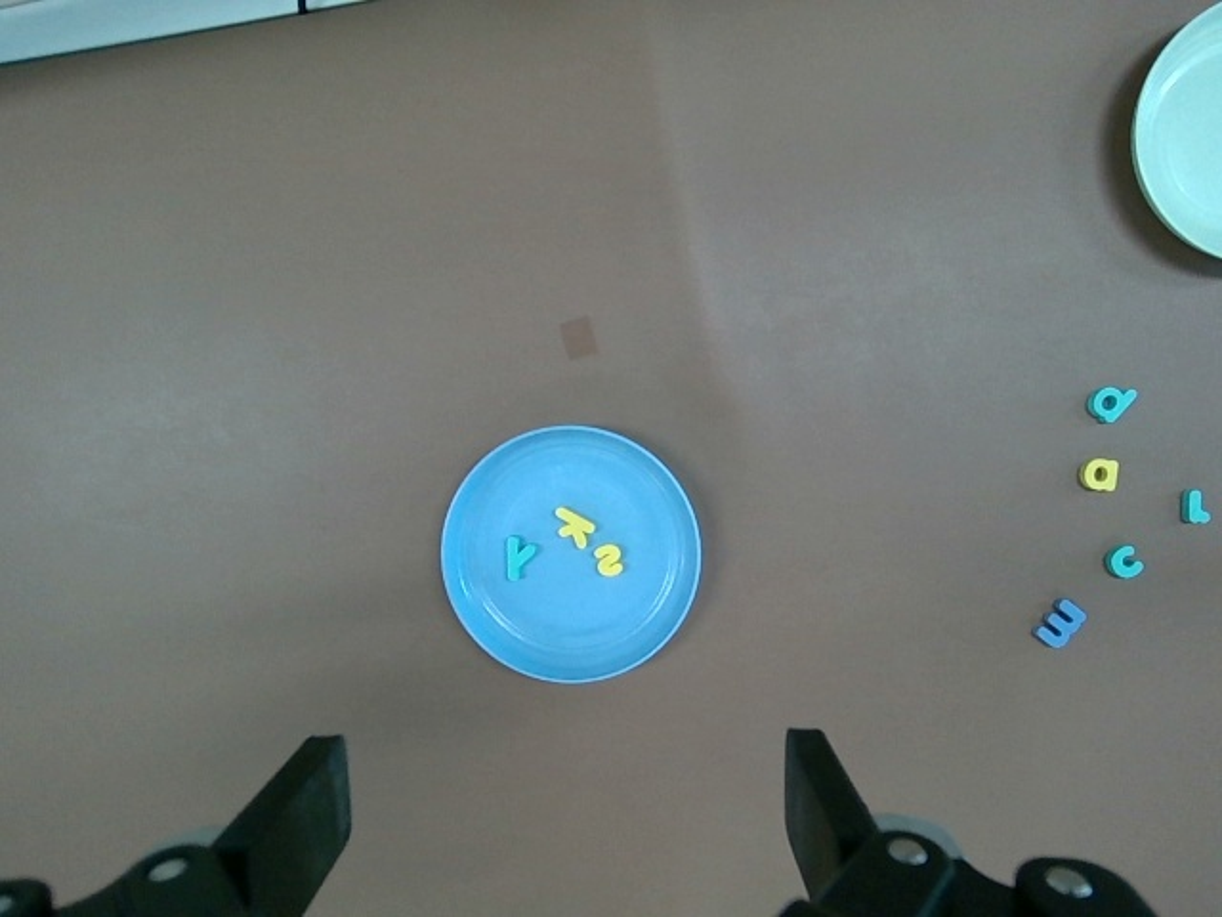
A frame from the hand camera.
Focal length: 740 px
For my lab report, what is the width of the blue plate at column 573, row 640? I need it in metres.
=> 0.199
